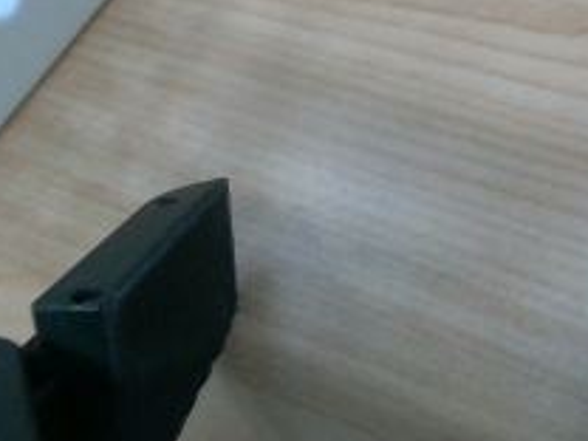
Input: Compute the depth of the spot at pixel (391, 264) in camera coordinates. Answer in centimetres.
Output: Approximately 12.5 centimeters
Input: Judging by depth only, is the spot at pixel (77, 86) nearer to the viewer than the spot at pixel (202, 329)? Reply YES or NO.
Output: NO
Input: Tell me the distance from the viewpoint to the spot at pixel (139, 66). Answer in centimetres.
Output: Approximately 15.7 centimeters
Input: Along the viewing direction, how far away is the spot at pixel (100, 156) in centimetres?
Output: Approximately 15.0 centimeters
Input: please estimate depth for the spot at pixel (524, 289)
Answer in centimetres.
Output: Approximately 11.7 centimeters
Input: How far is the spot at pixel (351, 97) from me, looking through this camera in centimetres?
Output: Approximately 14.1 centimeters
